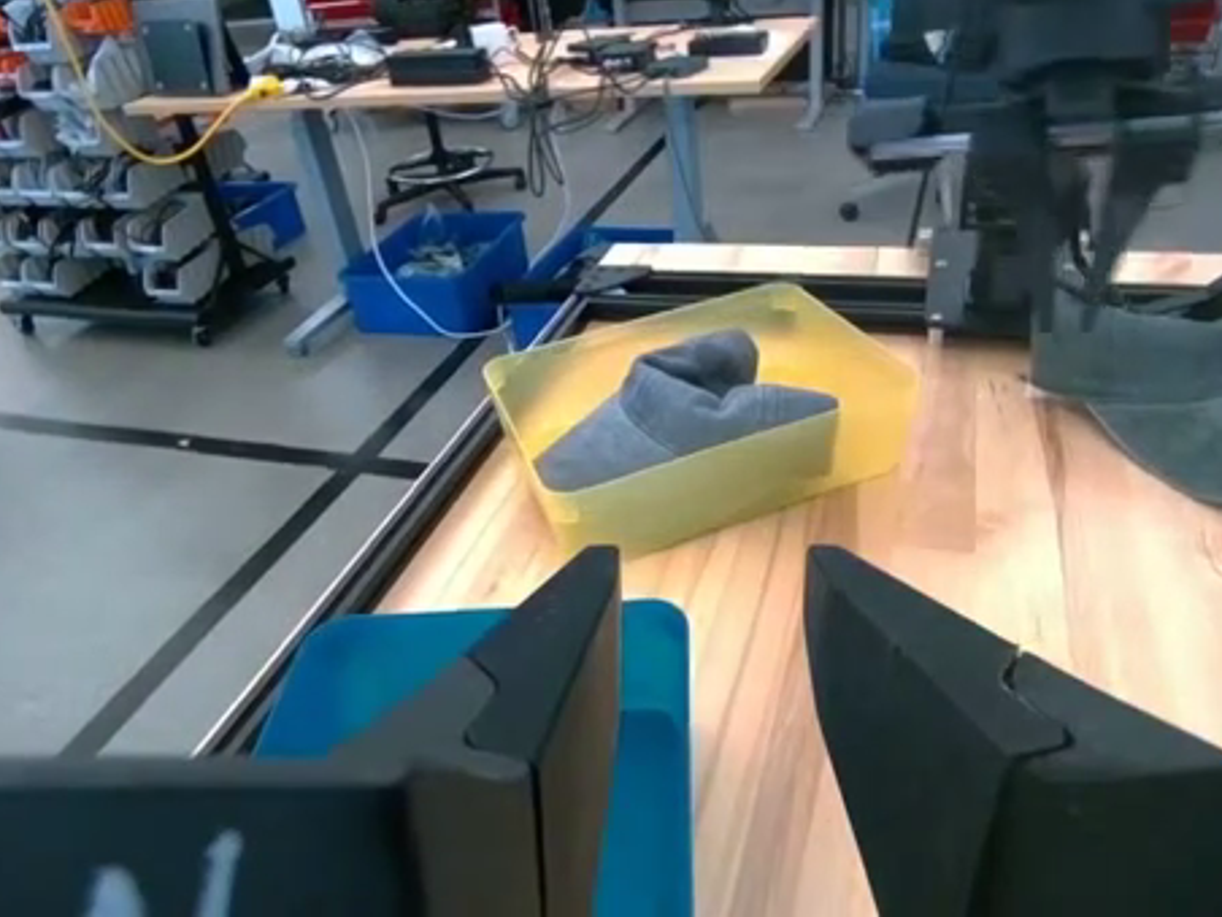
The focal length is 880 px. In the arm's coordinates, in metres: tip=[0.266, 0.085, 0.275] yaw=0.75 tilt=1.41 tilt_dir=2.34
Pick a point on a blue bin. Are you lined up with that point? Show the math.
Blue bin: at (369, 658)
Spot straight below the gripper: below the picture
Gap right in the picture ~ -0.169 m
Gap up in the picture ~ 0.237 m
Picture right, in the arm's axes = (cos(yaw), sin(yaw)) = (cos(0.75), sin(0.75)) = (0.732, 0.682)
Picture up, in the arm's axes = (-sin(yaw), cos(yaw)) = (-0.682, 0.732)
Move = gap right * picture right + gap up * picture up = -0.169 * (0.732, 0.682) + 0.237 * (-0.682, 0.732) = (-0.285, 0.058) m
Target = tip + move = (0.266, 0.085) + (-0.285, 0.058) = (-0.019, 0.143) m
Distance to move = sqrt((-0.285)**2 + 0.058**2) = 0.291 m
Lined up (within 0.02 m)? 0.291 >= 0.02, so no
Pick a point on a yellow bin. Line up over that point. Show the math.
Yellow bin: at (742, 480)
Spot straight below the gripper: below the picture
Gap right in the picture ~ 0.029 m
Gap up in the picture ~ 0.367 m
Picture right, in the arm's axes = (cos(yaw), sin(yaw)) = (cos(0.75), sin(0.75)) = (0.732, 0.682)
Picture up, in the arm's axes = (-sin(yaw), cos(yaw)) = (-0.682, 0.732)
Move = gap right * picture right + gap up * picture up = 0.029 * (0.732, 0.682) + 0.367 * (-0.682, 0.732) = (-0.229, 0.288) m
Target = tip + move = (0.266, 0.085) + (-0.229, 0.288) = (0.037, 0.373) m
Distance to move = sqrt((-0.229)**2 + 0.288**2) = 0.368 m
Lined up before the move (within 0.02 m)? 0.368 >= 0.02, so no
